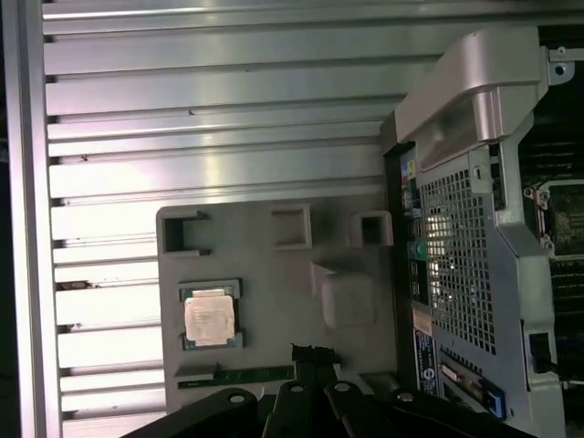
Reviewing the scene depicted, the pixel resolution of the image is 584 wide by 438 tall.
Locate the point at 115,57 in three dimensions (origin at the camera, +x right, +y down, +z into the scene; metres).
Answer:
(-0.169, -0.161, 0.346)

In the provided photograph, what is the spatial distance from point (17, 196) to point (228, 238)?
203 mm

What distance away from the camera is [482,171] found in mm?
199

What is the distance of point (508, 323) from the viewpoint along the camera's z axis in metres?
0.190

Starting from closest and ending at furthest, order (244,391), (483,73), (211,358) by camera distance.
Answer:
1. (244,391)
2. (483,73)
3. (211,358)

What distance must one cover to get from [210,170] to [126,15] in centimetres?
17.3

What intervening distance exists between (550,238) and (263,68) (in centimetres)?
31.7

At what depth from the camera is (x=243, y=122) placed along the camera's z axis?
0.350 m

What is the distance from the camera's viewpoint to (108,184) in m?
0.342

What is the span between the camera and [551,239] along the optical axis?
33.5 centimetres

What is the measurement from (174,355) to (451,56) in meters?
0.318

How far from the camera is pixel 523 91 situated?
0.187m

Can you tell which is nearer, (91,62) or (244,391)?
(244,391)

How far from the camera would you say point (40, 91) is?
342mm

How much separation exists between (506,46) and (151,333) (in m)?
0.345

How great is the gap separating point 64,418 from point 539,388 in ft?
1.256

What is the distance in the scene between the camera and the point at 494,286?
0.662 ft

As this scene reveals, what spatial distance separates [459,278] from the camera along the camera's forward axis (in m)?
0.241

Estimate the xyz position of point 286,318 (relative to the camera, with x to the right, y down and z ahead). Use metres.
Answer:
(-0.004, 0.087, 0.336)

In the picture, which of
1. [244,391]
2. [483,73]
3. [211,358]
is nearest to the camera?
[244,391]

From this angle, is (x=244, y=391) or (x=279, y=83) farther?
(x=279, y=83)

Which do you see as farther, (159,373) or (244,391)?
(159,373)

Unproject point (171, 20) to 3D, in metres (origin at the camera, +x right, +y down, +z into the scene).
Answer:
(-0.117, -0.199, 0.350)
